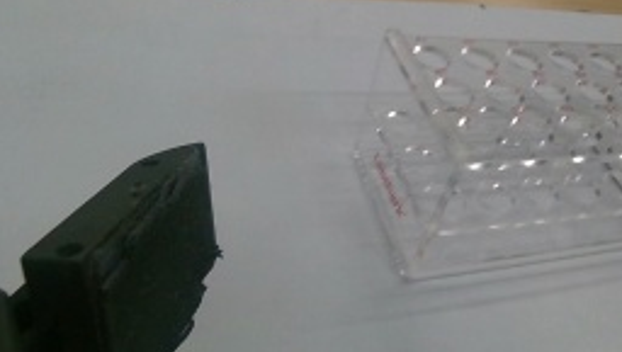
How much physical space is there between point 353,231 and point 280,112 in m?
0.085

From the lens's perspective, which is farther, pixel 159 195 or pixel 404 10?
pixel 404 10

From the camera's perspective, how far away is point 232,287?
210 mm

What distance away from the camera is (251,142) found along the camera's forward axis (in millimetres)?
269

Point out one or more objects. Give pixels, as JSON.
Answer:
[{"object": "clear plastic rack", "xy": [545, 156]}]

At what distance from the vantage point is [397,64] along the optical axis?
0.212m

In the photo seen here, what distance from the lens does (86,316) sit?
0.222 feet

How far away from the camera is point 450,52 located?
221mm

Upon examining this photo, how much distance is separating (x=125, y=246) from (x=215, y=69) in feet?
0.803

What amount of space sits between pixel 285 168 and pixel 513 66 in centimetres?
11.6

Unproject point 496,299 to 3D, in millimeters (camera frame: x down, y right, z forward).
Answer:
(54, 80, 221)

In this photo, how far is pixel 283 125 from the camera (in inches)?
11.07

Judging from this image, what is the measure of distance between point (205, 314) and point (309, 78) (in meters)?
0.160

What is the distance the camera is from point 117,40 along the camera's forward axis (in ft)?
1.020

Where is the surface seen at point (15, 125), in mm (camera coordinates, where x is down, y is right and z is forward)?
(-23, -132, 255)

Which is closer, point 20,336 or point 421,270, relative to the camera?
point 20,336

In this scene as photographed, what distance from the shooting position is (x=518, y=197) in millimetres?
224
